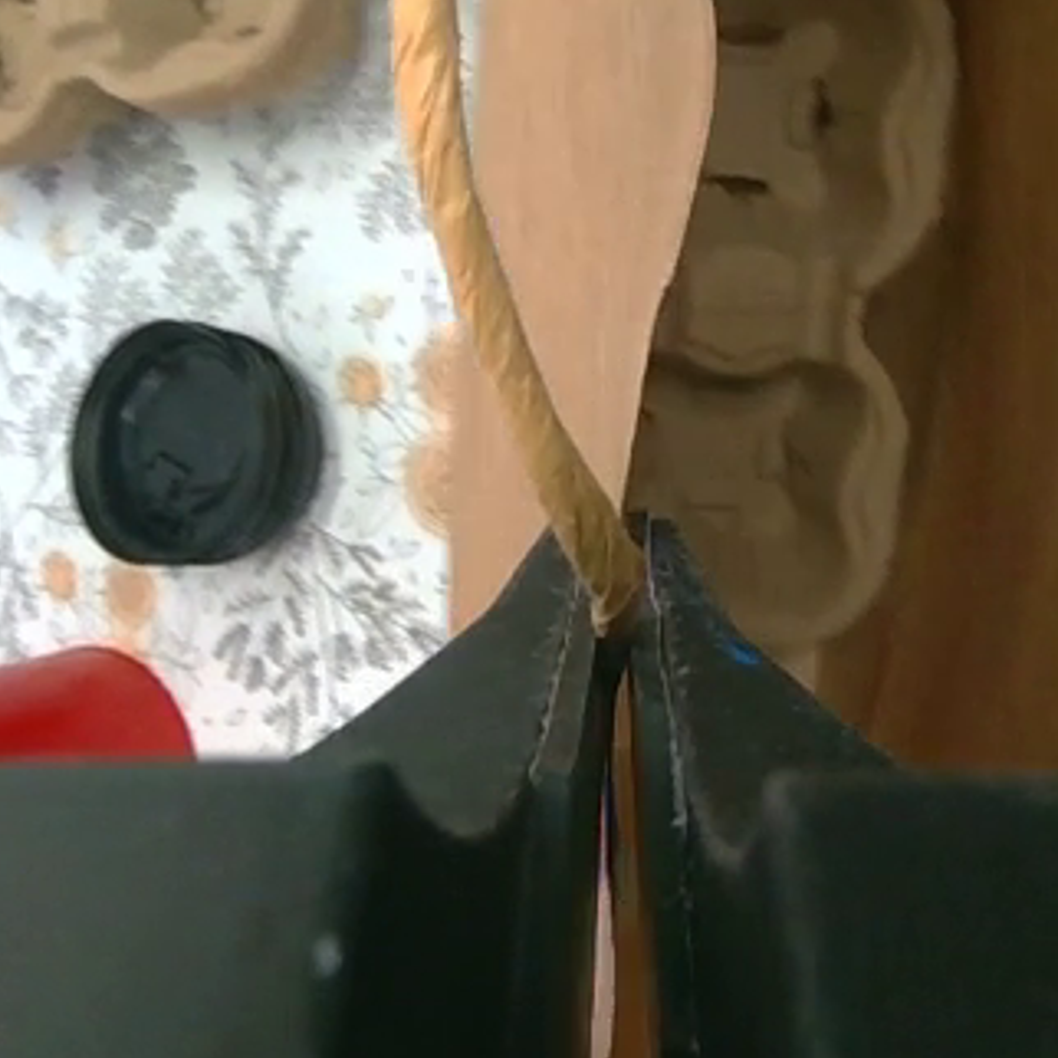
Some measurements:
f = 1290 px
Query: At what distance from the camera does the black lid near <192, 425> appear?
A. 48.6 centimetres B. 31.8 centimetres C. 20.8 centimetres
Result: A
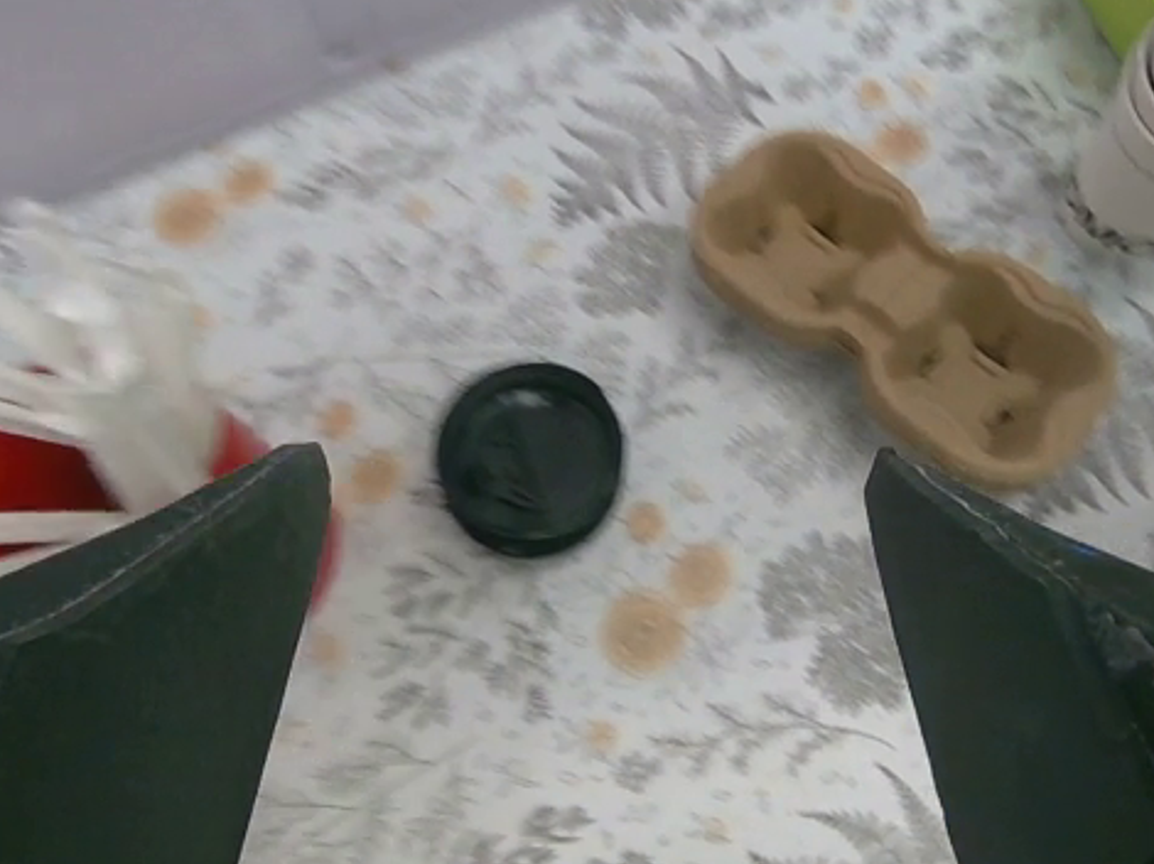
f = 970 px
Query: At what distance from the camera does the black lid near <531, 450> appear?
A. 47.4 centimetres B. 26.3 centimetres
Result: A
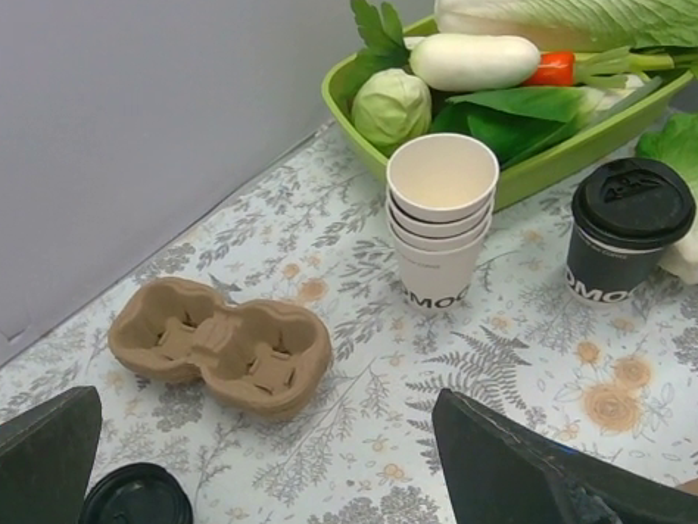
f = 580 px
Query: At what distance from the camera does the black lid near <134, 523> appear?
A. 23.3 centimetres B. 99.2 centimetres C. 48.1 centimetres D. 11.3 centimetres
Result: C
